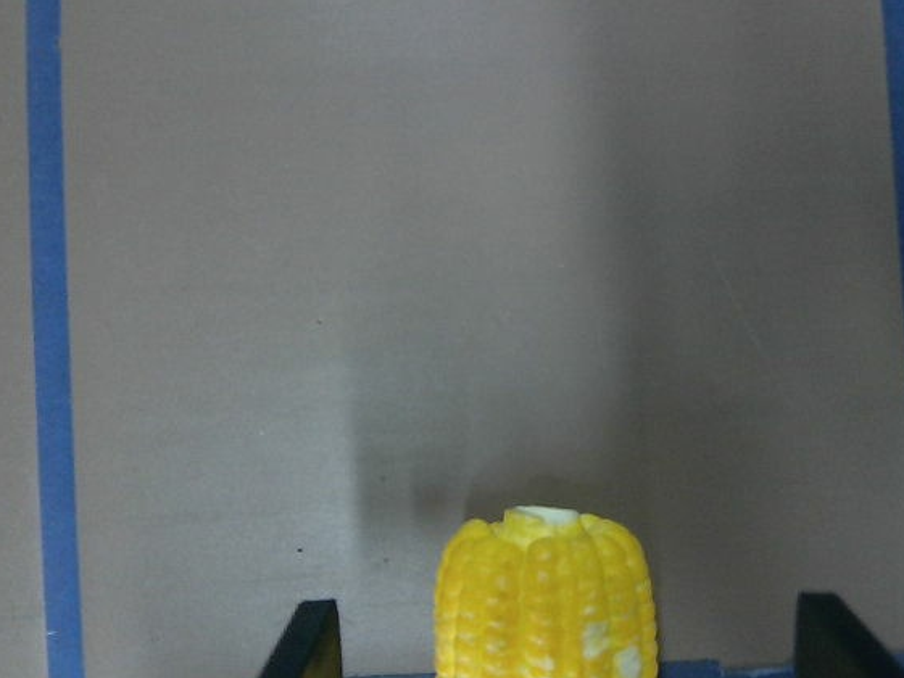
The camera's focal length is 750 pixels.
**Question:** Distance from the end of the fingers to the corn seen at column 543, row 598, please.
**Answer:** approx 0.8 centimeters

